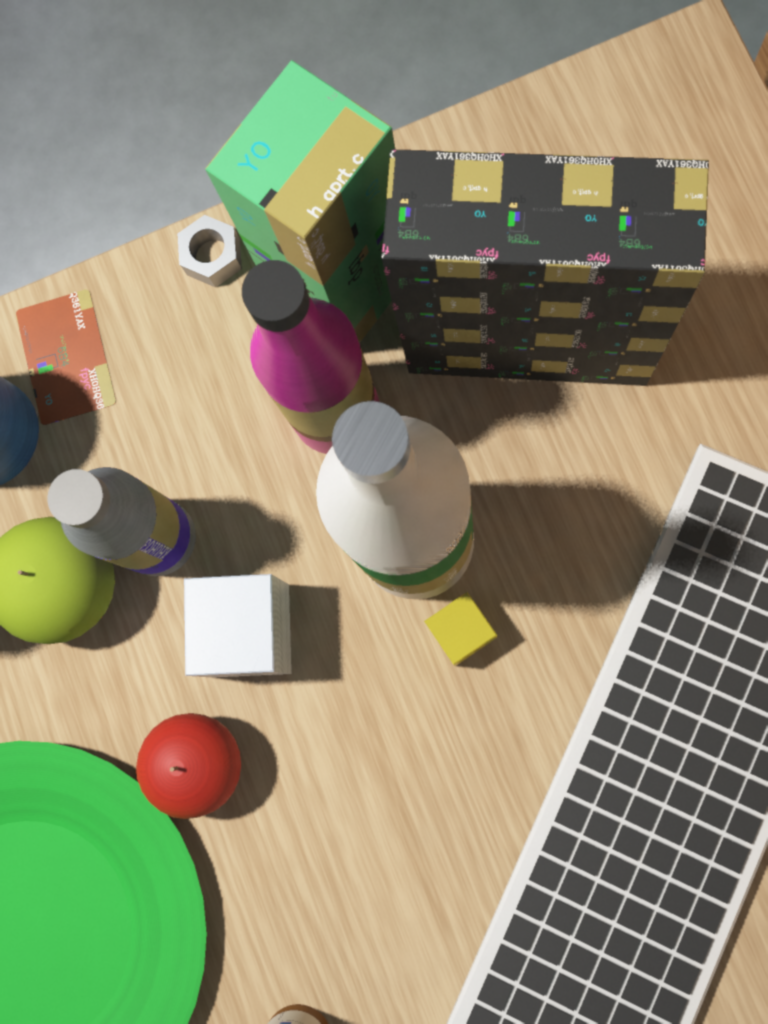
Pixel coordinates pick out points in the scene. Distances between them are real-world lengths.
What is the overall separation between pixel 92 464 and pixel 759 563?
439 millimetres

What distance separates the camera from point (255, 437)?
76.7 centimetres

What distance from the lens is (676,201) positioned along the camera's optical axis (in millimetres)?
555

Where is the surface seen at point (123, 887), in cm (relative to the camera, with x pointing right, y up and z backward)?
(-16.5, -23.7, -72.3)

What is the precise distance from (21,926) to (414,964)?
0.250m

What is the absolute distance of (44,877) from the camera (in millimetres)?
729

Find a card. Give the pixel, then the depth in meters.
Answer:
[65, 357], 0.787 meters

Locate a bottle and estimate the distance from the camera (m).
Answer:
(304, 353), 0.589 m

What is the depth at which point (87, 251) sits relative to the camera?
66.39 inches

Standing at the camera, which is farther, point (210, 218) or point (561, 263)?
point (210, 218)

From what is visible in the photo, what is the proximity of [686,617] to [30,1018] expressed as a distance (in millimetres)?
479

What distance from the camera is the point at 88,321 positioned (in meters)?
0.790

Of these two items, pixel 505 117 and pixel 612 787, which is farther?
pixel 505 117

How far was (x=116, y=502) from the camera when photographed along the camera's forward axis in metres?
0.629

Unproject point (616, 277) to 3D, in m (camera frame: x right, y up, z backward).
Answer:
(0.115, 0.116, -0.564)

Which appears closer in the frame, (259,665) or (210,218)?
(259,665)

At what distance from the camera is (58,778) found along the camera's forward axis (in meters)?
0.729

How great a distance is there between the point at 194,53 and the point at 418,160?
129.8cm

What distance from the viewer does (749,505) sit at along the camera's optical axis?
716 millimetres
